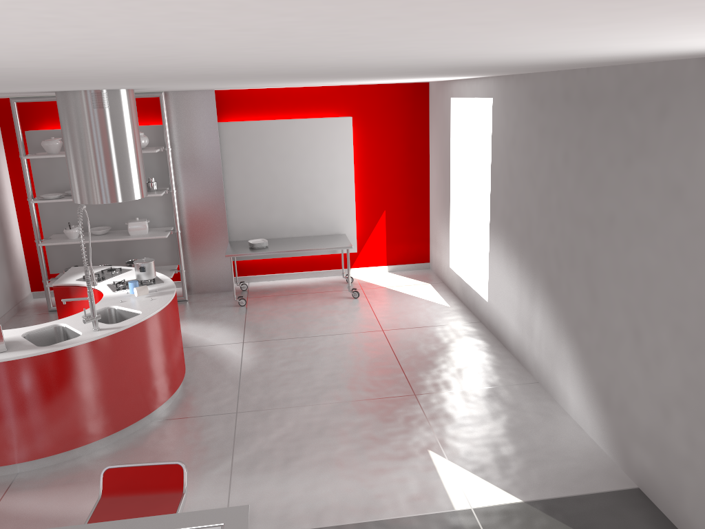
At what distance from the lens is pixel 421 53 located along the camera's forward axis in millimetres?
1840

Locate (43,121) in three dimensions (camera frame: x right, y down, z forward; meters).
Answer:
(-3.88, -1.79, 7.66)

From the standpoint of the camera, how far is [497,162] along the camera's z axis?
5.93 metres

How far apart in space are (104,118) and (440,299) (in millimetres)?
4320

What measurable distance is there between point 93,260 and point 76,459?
3974mm

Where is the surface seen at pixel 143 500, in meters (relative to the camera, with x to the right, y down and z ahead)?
(-0.95, 1.08, 2.79)

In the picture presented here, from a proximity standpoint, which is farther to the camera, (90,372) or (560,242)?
(560,242)

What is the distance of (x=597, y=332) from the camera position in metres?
4.28

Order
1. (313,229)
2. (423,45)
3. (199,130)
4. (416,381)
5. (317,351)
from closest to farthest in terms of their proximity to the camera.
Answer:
(423,45) → (416,381) → (317,351) → (199,130) → (313,229)

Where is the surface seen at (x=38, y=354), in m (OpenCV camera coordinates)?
(-2.14, 0.61, 4.15)

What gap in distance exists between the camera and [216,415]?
5.00 m

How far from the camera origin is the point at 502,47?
5.68 feet

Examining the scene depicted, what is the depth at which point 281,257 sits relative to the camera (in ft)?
28.0

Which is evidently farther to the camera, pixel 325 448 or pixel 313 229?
pixel 313 229

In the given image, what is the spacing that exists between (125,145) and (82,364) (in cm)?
199

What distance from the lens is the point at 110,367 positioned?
450 centimetres

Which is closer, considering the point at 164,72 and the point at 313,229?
the point at 164,72

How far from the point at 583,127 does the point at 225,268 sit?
5.15 m

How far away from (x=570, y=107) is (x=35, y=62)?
12.4 ft

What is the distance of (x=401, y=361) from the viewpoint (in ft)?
19.2

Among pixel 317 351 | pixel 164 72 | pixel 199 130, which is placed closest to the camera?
pixel 164 72

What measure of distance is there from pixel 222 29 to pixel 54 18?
0.27 metres

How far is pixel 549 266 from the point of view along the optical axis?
4968mm
